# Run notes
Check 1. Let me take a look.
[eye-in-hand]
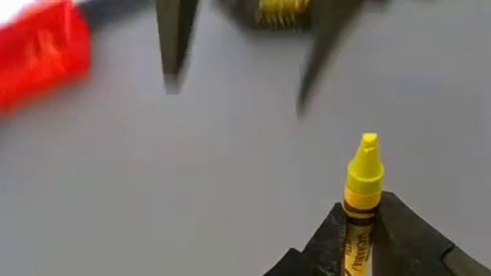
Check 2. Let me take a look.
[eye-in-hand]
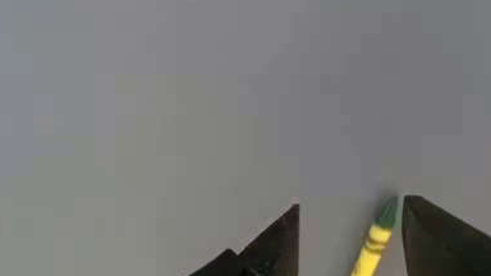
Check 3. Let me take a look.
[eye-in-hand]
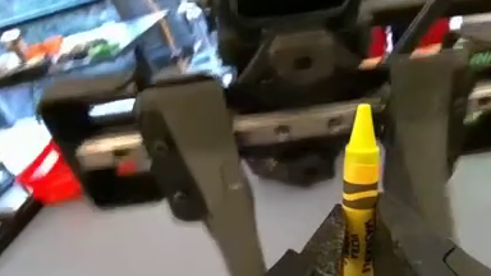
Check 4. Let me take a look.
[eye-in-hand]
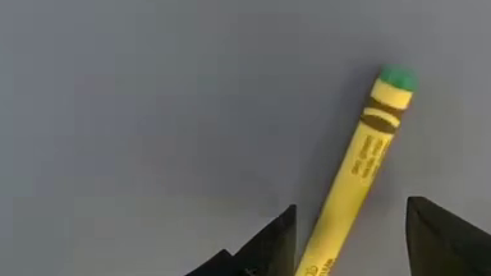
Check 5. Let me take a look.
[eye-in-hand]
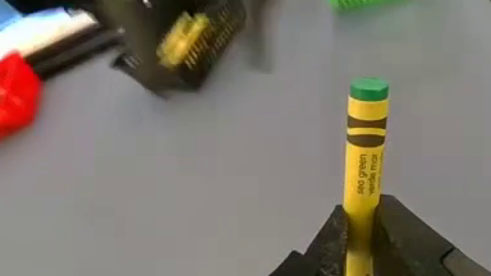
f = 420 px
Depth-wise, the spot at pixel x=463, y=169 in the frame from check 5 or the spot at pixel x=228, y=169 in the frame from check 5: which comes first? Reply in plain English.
The spot at pixel x=463, y=169 in the frame from check 5 is closer to the camera.
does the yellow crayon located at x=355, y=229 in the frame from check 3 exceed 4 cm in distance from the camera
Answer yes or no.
Yes.
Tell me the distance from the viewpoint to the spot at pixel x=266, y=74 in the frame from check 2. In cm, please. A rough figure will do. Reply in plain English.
The camera is 16 cm from the spot at pixel x=266, y=74 in the frame from check 2.
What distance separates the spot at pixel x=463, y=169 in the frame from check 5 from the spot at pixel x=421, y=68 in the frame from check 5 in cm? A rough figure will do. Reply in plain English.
Estimated: 11 cm.
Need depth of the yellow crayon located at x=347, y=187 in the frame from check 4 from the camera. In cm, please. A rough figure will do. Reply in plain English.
Around 11 cm.
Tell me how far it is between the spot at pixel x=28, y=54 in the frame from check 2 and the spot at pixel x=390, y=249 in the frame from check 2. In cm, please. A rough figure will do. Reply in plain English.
About 17 cm, straight-line.
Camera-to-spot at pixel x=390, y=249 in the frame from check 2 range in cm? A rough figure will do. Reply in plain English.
Depth: 17 cm.
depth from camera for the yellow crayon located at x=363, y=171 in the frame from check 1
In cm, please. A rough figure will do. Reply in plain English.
Roughly 9 cm.
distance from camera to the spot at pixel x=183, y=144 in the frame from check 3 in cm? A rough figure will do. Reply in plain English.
14 cm.
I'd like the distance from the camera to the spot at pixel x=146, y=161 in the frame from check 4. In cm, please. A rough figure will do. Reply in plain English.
The spot at pixel x=146, y=161 in the frame from check 4 sits about 12 cm away.
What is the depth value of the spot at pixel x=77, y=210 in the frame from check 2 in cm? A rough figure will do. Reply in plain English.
It's about 20 cm away.
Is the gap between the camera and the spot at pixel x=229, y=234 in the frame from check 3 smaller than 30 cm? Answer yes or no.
Yes.
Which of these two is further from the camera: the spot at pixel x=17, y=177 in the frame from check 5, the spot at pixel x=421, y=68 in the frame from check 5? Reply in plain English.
The spot at pixel x=17, y=177 in the frame from check 5, it's more distant.
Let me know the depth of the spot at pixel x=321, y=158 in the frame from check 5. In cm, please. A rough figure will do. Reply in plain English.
Around 36 cm.
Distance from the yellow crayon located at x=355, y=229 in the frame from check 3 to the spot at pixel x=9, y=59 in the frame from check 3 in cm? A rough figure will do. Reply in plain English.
Around 254 cm, point to point.
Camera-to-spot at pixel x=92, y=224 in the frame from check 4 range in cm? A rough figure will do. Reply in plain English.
Depth: 13 cm.
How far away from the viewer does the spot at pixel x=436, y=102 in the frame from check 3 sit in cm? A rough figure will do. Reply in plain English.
The camera is 13 cm from the spot at pixel x=436, y=102 in the frame from check 3.
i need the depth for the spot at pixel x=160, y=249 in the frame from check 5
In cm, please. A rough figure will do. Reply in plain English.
Its depth is about 38 cm.
